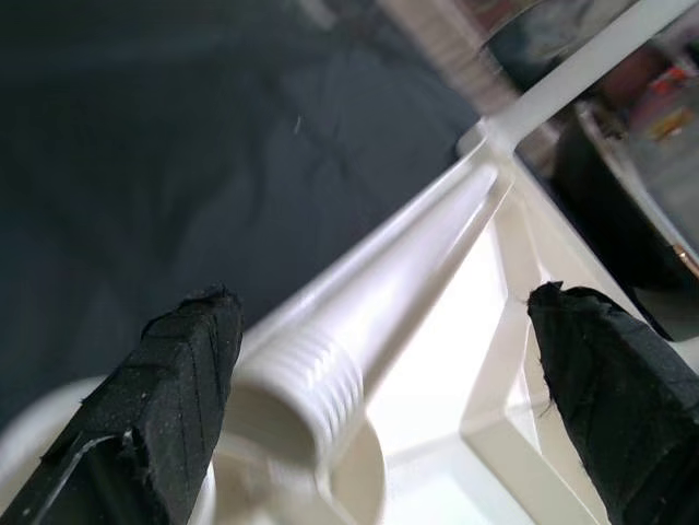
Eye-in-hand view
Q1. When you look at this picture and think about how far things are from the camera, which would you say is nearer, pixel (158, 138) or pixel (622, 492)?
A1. Pixel (622, 492)

